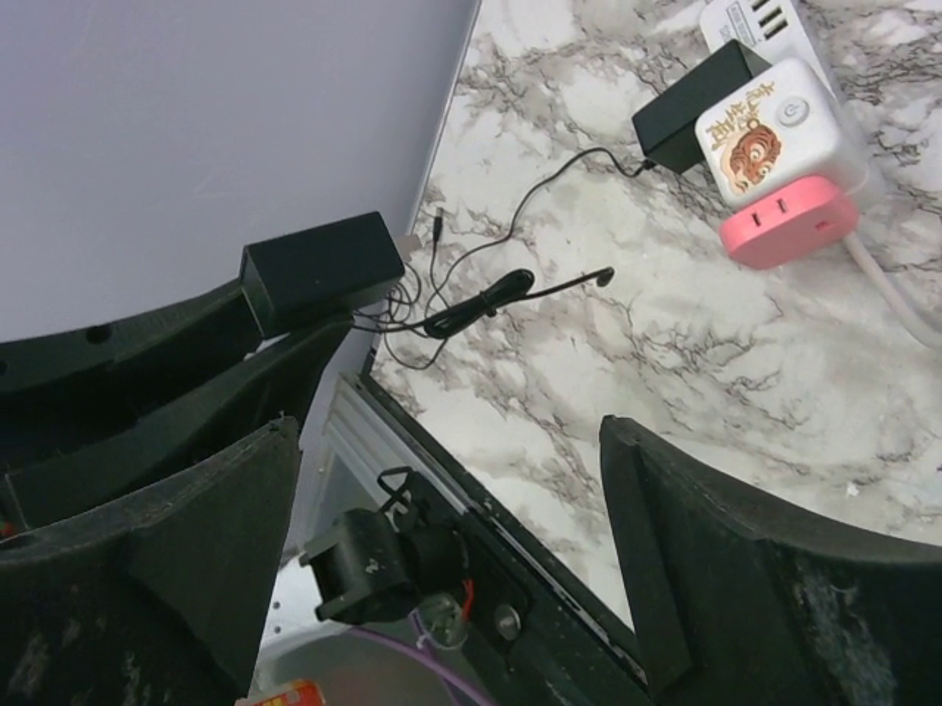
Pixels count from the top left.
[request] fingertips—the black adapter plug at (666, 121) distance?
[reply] 27.1 centimetres.
